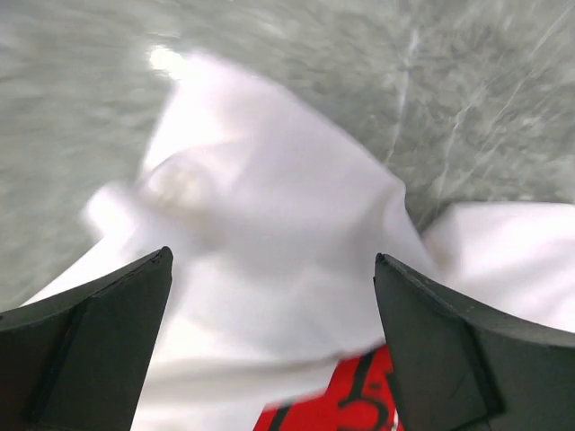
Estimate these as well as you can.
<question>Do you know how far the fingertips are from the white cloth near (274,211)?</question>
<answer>That's about 0.053 meters.</answer>
